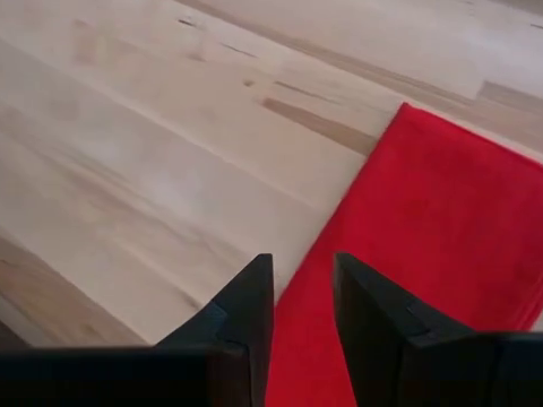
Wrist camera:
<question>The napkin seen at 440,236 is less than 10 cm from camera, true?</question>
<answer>Nope.</answer>
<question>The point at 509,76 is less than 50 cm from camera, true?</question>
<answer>Yep.</answer>
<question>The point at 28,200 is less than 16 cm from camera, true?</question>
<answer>Nope.</answer>
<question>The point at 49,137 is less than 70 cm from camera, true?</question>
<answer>Yep.</answer>
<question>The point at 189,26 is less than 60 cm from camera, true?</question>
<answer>Yep.</answer>
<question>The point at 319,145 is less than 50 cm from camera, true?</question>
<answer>Yep.</answer>
